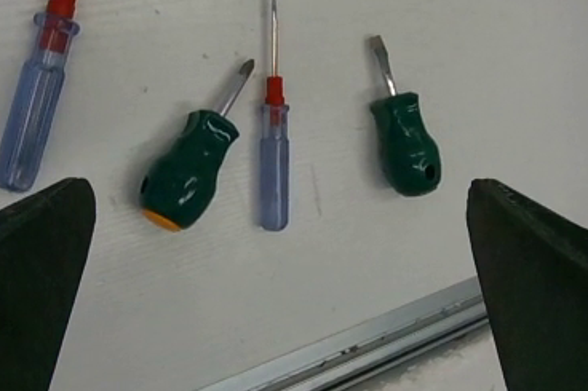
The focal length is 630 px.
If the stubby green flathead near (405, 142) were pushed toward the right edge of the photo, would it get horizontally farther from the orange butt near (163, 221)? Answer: Yes
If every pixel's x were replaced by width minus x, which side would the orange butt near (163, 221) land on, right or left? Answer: Right
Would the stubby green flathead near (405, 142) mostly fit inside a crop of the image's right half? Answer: Yes
